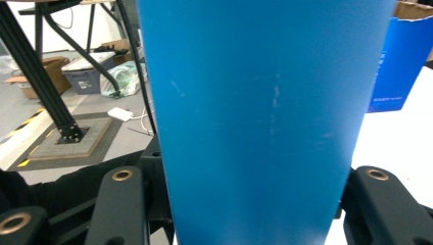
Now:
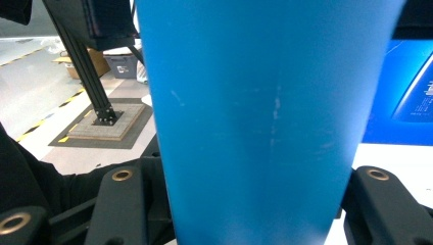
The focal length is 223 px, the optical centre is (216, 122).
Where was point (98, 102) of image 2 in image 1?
[61, 120]
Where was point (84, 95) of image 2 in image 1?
[44, 115]
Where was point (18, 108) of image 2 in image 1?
out of view
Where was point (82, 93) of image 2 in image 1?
[41, 113]
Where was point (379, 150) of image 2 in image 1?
hidden
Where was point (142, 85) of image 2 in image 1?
[107, 98]
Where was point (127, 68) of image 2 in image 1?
[89, 83]
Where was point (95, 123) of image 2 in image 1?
[59, 141]
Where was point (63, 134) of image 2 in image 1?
[23, 157]
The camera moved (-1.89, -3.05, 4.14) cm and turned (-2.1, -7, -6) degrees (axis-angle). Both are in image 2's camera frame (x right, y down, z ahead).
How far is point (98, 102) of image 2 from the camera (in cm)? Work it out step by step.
Same point in image 1: (61, 120)
Lens distortion: small
With the camera's turn undone = (61, 120) rotated by (2.1, 7, 6) degrees = (99, 99)
Disparity in y = 99 - 102 = -3 px, too small to triangulate
Depth ≈ 155.9 cm
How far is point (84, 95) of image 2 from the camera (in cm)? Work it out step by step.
Same point in image 1: (44, 115)
Lens distortion: small
With the camera's turn undone = (44, 115) rotated by (2.1, 7, 6) degrees = (85, 92)
Disparity in y = 92 - 95 = -3 px, too small to triangulate
Depth ≈ 208.6 cm
